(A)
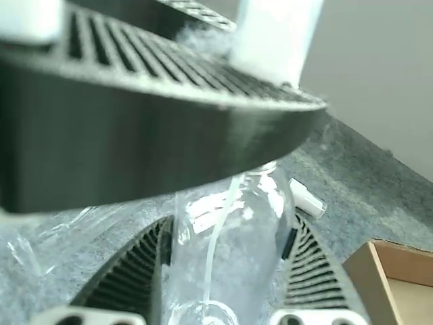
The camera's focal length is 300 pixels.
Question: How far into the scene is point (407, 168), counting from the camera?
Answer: 0.41 m.

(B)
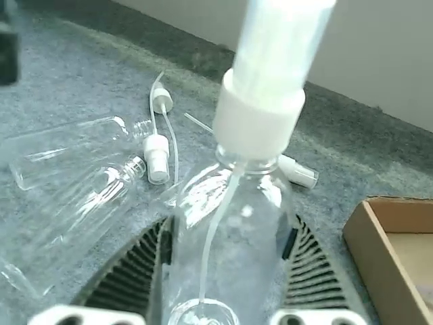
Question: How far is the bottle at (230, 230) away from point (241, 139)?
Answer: 0.03 m.

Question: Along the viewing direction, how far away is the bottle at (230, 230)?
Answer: 0.09 m.

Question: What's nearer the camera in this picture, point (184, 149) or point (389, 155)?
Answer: Point (184, 149).

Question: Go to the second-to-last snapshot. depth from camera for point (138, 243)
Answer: 0.10 m.

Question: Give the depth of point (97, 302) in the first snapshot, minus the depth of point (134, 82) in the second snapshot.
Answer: -0.29 m.

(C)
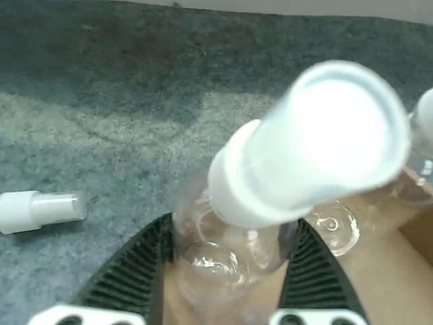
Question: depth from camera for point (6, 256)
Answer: 0.17 m.

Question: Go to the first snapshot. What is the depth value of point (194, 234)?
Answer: 0.11 m.

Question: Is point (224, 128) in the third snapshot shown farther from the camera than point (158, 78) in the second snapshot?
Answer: No.

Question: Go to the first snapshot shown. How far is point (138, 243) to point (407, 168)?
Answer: 0.42 m.

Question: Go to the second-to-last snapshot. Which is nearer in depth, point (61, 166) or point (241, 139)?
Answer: Point (241, 139).

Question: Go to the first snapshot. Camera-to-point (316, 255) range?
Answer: 0.10 m.

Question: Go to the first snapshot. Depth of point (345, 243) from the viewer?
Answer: 0.28 m.

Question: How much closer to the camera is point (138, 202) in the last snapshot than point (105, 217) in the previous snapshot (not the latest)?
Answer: 0.04 m.

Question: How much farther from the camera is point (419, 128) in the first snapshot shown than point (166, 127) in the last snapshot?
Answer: 0.17 m.

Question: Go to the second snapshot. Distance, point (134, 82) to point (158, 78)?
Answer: 0.03 m.

